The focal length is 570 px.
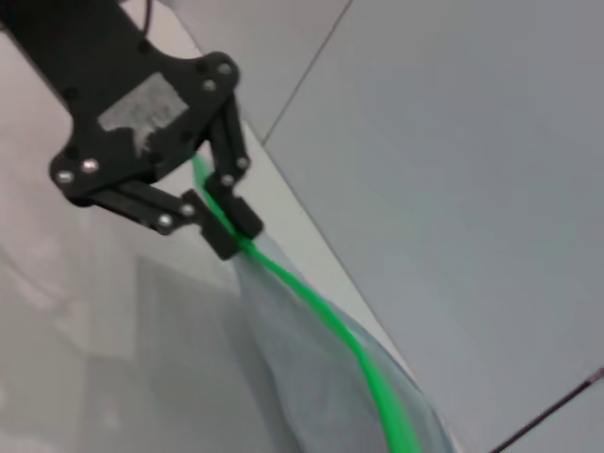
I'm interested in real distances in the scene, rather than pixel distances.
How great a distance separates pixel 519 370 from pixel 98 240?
329 millimetres

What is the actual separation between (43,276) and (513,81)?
35.8cm

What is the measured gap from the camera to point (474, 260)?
1.511 ft

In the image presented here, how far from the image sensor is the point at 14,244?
1.237 ft

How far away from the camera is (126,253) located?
1.402ft

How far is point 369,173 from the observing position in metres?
0.540

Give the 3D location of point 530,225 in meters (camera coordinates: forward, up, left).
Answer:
(0.425, 0.002, -0.164)

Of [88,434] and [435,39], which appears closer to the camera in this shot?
[88,434]

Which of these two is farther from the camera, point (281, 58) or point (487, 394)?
point (281, 58)

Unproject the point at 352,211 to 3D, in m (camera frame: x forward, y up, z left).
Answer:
(0.560, 0.016, -0.043)

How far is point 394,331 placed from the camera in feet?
1.724

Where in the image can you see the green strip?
(330, 321)

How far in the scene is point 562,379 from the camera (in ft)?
1.355

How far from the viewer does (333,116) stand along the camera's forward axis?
57.3 cm

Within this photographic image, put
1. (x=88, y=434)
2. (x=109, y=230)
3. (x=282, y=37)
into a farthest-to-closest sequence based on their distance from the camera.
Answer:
(x=282, y=37)
(x=109, y=230)
(x=88, y=434)

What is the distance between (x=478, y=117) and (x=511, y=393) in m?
0.215

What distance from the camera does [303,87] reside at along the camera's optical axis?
1.990ft

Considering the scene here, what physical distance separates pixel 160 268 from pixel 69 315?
0.281 feet
